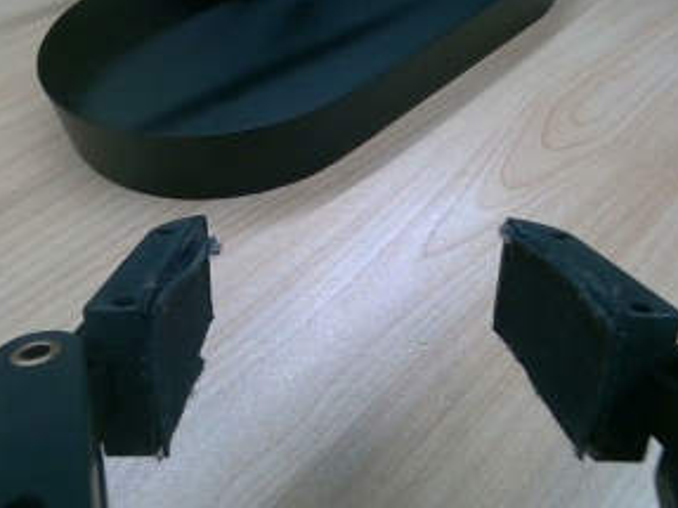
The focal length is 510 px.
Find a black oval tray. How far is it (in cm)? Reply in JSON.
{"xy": [159, 159], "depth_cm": 18.2}
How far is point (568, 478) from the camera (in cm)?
12.5
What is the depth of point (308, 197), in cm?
19.4
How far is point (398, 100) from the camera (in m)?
0.212
